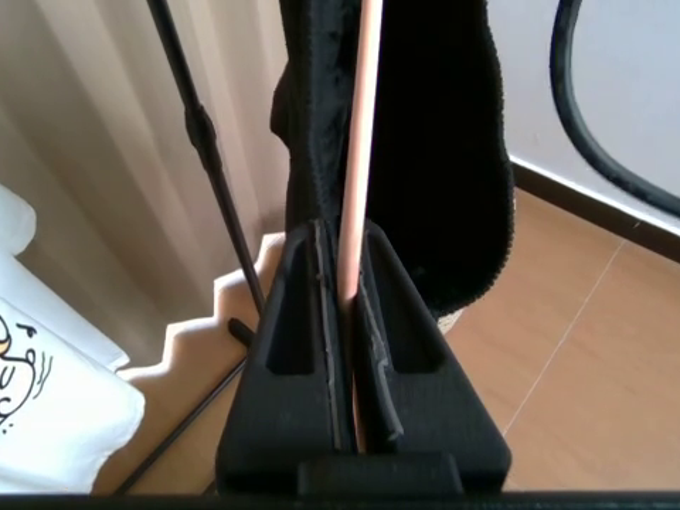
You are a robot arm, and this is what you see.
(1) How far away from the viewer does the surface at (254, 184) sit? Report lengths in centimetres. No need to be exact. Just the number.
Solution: 117
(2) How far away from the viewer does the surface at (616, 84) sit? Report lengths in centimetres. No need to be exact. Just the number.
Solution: 118
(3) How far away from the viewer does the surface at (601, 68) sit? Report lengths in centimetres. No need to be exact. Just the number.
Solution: 118
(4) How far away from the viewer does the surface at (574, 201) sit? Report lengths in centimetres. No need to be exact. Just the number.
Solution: 148
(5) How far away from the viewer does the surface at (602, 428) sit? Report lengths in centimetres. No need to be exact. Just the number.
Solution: 114
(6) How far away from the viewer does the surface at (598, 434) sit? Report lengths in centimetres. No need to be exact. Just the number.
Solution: 113
